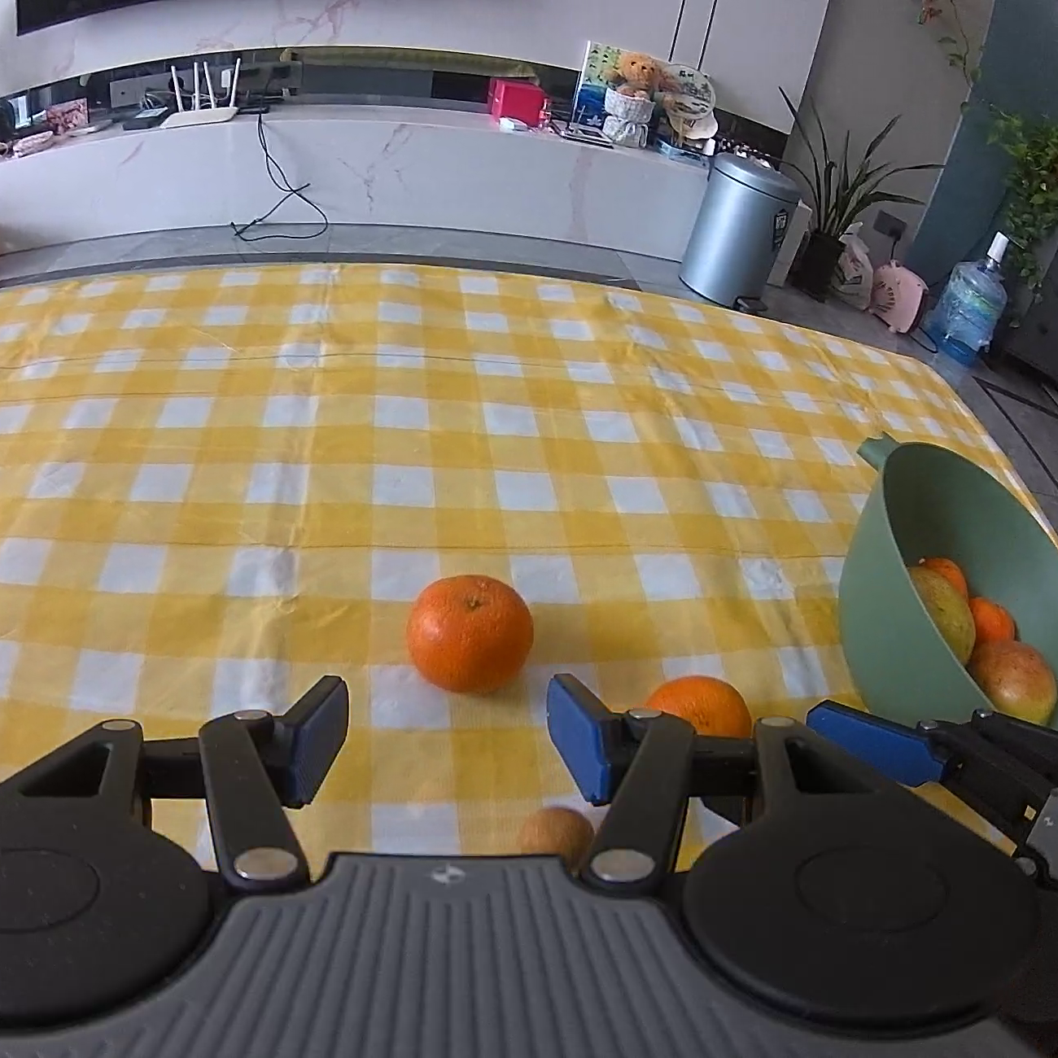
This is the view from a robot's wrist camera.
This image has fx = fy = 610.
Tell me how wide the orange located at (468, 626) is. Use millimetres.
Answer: ~47 mm
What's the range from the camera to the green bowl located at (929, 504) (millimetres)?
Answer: ~282 mm
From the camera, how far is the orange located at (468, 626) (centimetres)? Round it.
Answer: ~21 cm
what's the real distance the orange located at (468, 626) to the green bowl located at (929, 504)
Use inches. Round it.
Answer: ~12 in
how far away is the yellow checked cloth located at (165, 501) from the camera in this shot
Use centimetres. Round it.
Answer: ~28 cm
